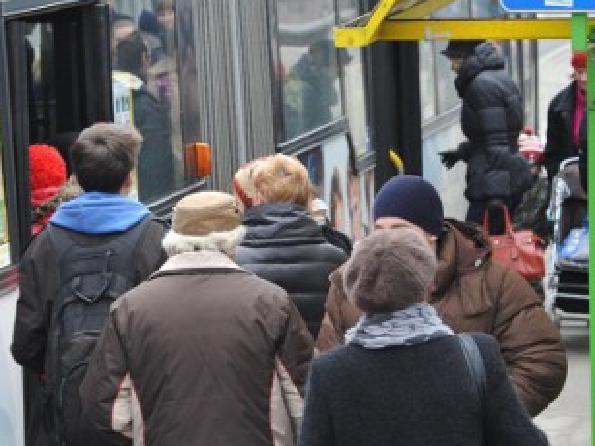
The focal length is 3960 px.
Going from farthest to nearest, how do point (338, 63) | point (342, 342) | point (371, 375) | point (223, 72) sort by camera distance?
point (338, 63) → point (223, 72) → point (342, 342) → point (371, 375)

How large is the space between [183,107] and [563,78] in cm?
3386

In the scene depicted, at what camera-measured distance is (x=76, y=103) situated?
14864 mm

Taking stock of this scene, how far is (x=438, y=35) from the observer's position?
10840mm

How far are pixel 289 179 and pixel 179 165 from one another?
5049 mm

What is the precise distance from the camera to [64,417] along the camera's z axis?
10788mm

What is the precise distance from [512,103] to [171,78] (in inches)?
258

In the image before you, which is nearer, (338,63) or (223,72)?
(223,72)

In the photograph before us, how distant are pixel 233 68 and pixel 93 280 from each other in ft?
21.4

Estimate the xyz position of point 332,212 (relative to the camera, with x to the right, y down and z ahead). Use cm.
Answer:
(17, -5, 1951)

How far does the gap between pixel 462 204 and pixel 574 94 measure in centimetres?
351

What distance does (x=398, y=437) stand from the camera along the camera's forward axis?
8.14 meters

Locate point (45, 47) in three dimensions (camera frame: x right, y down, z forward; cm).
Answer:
(-94, -66, 1479)

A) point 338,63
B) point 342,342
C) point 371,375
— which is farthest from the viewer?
point 338,63

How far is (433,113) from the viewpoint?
2427cm

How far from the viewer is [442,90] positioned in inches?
981

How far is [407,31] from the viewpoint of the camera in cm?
1108

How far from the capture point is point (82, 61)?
1464 cm

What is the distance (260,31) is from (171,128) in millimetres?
1975

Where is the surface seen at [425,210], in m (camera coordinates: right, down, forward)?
(0.32, -0.03, 9.81)

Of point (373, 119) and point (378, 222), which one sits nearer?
point (378, 222)

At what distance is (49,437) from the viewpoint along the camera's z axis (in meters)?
11.1
